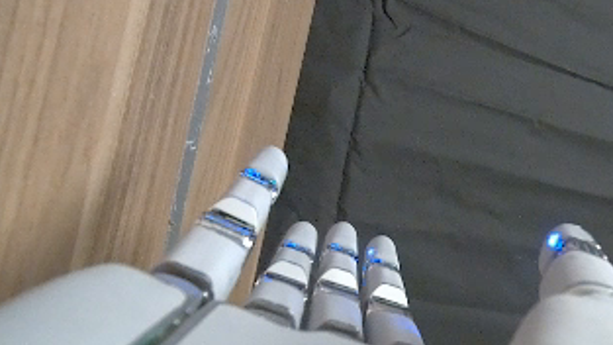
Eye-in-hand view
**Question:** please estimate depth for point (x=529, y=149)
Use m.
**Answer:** approx. 0.629 m

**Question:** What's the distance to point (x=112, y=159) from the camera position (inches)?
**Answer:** approx. 8.4 in

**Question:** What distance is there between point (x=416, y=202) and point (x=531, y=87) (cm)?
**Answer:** approx. 25.4 cm

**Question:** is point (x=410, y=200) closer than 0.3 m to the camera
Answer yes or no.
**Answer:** no

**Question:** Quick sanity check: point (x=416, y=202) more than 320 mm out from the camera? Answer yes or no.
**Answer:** yes

